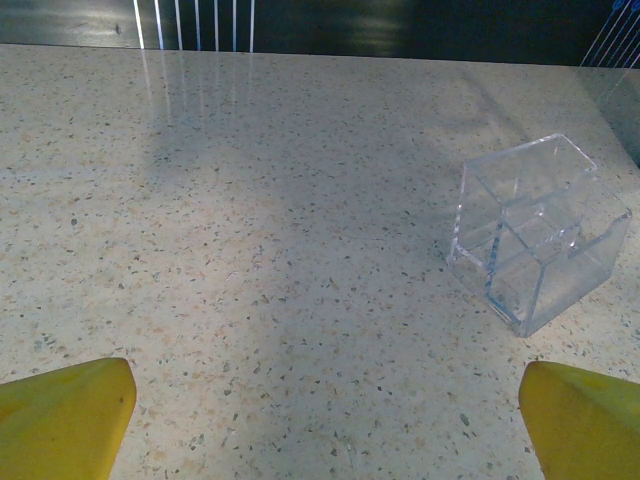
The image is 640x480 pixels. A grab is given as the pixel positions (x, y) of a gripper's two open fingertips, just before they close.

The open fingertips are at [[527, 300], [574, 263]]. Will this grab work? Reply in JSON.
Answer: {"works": false, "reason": "too_narrow"}

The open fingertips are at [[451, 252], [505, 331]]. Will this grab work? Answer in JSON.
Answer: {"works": false, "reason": "slips"}

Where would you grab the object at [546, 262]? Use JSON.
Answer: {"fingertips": [[544, 254], [603, 287]]}

